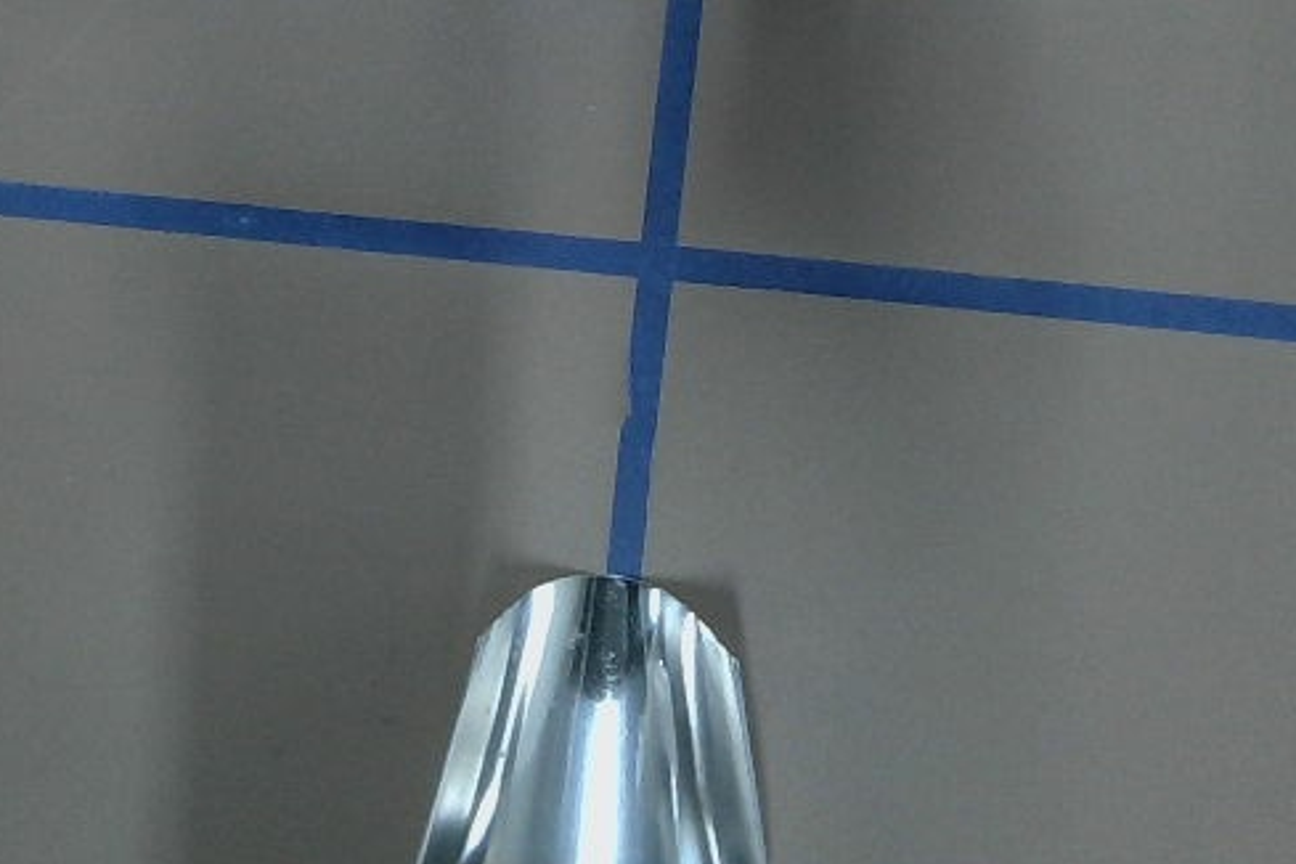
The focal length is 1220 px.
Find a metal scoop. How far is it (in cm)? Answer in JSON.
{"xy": [594, 809], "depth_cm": 32.7}
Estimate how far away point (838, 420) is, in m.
0.34
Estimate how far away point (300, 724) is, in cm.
35.3
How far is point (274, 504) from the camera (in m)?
0.35
